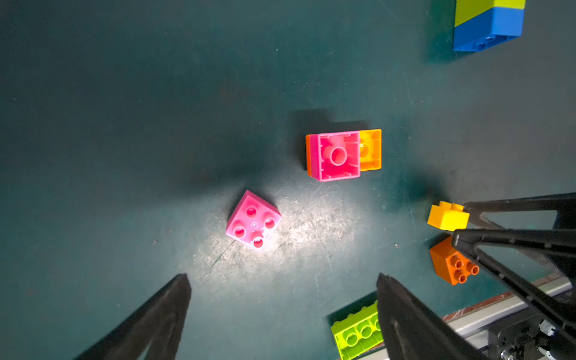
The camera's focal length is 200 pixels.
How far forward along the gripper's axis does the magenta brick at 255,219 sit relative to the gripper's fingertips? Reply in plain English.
Along where the gripper points, the separation between its tips and the magenta brick at 255,219 is 2.2 in.
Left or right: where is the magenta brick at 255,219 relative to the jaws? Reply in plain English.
To line up with the magenta brick at 255,219, the gripper must shift left.
